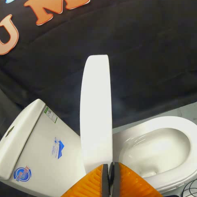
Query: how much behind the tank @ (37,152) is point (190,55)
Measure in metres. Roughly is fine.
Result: 0.47
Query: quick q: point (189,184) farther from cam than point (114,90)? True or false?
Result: false
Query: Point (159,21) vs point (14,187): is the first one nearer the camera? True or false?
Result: false
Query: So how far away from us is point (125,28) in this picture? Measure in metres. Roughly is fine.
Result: 0.72
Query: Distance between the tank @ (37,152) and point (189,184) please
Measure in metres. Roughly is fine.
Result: 0.68
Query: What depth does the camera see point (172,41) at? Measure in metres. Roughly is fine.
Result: 0.74
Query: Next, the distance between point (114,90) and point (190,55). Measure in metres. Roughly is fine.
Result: 0.68
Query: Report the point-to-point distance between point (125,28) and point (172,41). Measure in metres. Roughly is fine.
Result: 0.34
